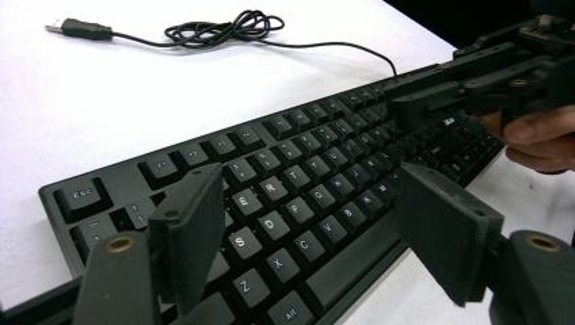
> What depth does the camera see pixel (163, 312) at?
9.6 cm.
> What is the depth value of pixel (461, 138)?
27.7 cm.
> Using depth, how far is pixel (461, 138) from pixel (476, 58)?
9.1 cm.
> How much deeper does pixel (274, 65) sit in the image than pixel (552, 44)?
12.1 cm.
